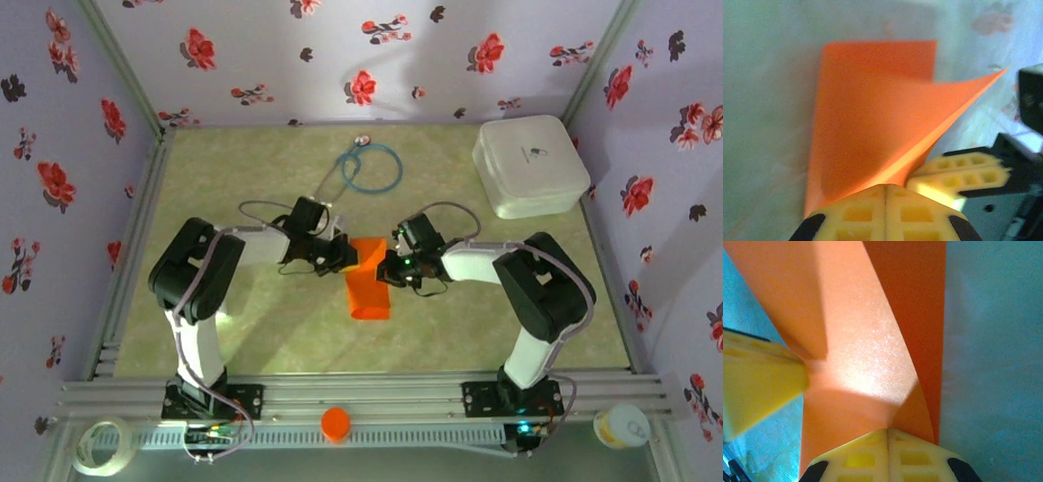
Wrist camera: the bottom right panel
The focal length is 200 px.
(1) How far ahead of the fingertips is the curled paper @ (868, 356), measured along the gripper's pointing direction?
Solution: Close to 1.3 centimeters.
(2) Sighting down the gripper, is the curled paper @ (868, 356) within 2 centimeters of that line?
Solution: no
